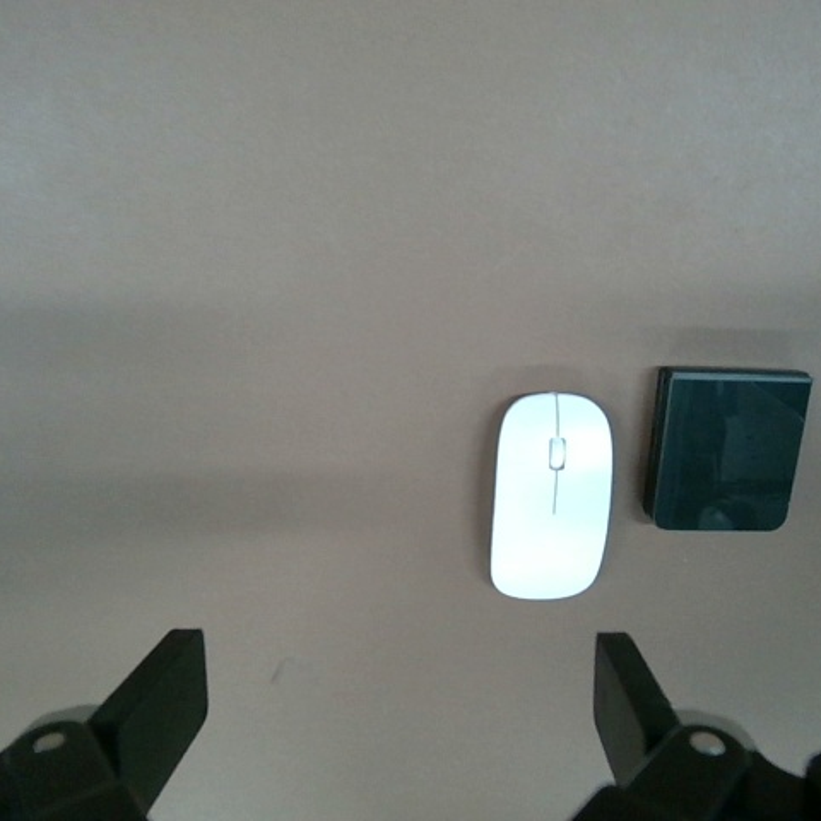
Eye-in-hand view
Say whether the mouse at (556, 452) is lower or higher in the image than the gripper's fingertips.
higher
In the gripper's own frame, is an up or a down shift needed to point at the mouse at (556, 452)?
up
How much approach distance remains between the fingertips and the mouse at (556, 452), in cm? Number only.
15.6
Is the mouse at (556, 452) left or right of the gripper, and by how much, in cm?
6.5 right
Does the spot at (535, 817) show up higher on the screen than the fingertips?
no
